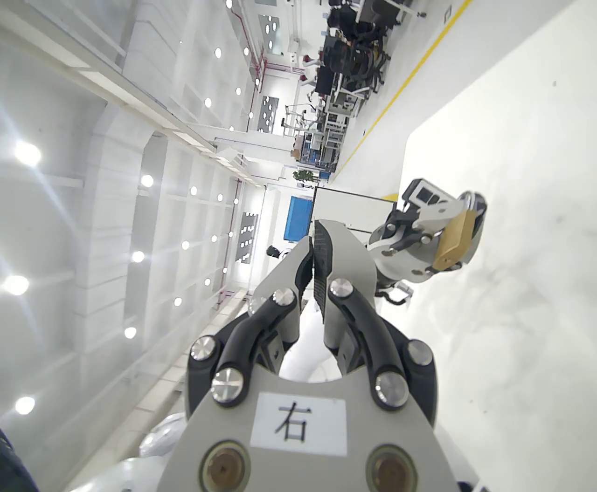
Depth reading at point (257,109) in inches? 294.4
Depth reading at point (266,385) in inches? 2.7
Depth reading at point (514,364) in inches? 9.8
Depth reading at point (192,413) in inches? 2.4
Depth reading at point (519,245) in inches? 10.9
